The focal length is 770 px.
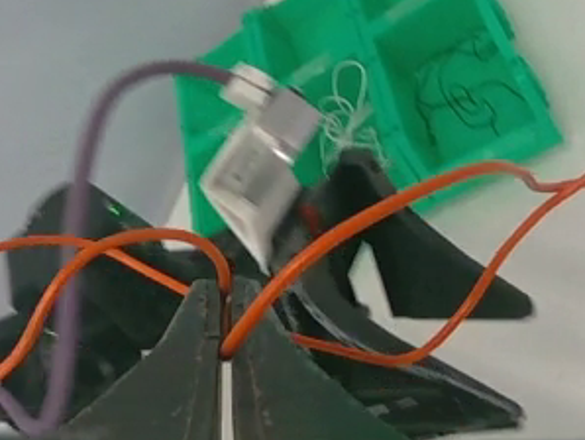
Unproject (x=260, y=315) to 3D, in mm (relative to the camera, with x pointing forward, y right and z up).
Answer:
(118, -5, -15)

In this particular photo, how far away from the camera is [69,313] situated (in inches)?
14.41

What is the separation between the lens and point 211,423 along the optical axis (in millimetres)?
83

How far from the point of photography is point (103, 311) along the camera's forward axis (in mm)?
372

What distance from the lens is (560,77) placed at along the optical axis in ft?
2.31

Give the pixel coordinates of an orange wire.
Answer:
[470, 173]

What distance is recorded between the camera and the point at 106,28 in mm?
918

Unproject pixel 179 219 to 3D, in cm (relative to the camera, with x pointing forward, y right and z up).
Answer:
(95.1, -14.2, 0.1)

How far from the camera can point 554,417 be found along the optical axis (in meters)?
0.61

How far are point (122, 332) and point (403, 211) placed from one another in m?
0.16

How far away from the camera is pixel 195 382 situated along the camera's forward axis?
9.4 cm

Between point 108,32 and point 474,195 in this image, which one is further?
point 108,32

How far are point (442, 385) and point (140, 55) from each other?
2.400 ft

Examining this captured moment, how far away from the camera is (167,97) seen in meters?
1.00

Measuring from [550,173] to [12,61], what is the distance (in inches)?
22.81

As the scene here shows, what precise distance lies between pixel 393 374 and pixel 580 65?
463 mm

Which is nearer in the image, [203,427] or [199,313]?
[203,427]
